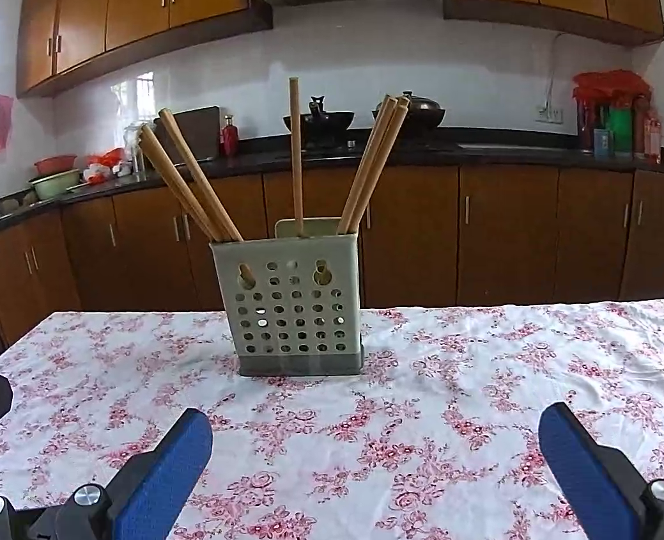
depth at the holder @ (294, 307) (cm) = 34.7
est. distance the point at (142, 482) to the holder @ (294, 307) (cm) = 27.3
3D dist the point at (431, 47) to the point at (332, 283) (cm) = 180.8
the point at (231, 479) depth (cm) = 24.9
